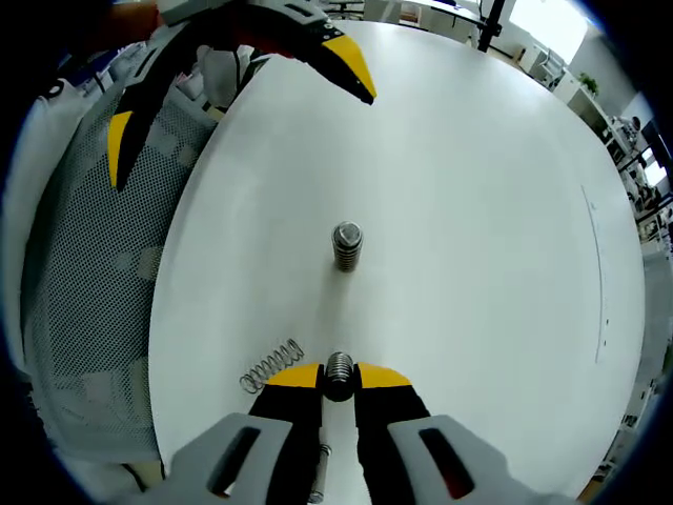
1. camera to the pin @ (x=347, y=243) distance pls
about 10.5 centimeters
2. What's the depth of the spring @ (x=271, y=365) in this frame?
about 14.4 centimeters
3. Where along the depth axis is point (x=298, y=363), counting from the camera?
about 14.5 centimeters
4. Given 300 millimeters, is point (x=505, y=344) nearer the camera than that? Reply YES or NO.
YES
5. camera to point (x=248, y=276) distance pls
about 16.0 centimeters
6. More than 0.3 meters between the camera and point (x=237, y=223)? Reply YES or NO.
NO
